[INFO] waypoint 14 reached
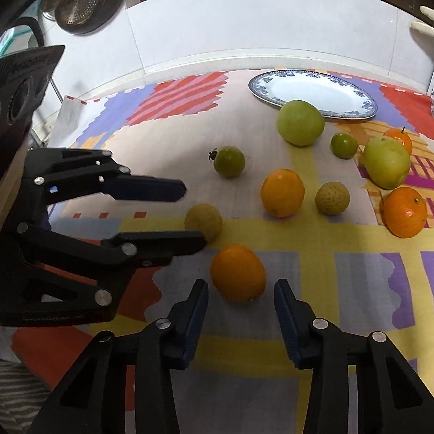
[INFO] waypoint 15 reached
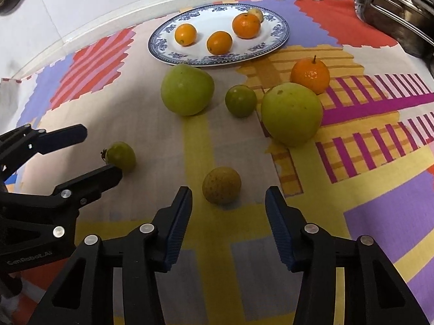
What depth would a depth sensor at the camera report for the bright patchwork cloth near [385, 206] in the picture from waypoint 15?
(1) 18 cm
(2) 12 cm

(2)

